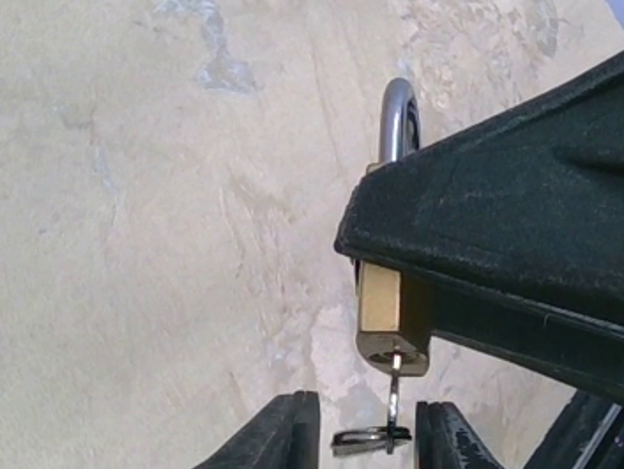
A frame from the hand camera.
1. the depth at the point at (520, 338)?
15.4 cm
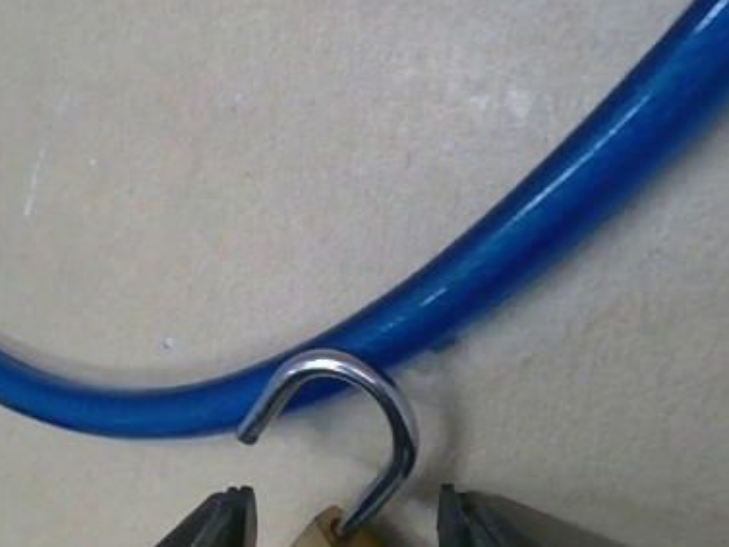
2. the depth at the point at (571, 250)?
13.5 cm
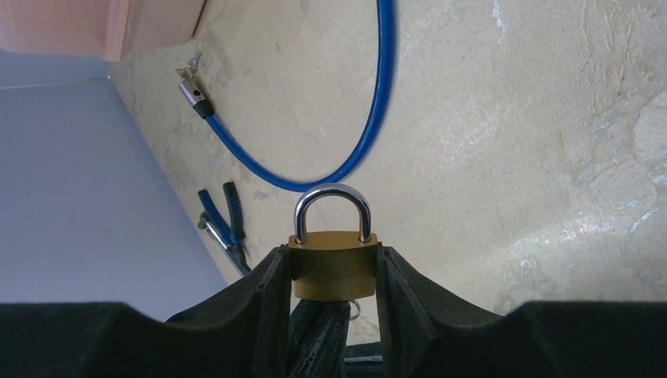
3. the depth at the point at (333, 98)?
36.0 cm
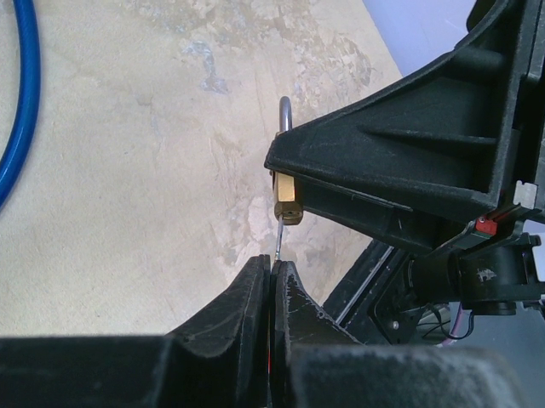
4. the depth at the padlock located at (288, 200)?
14.6 cm
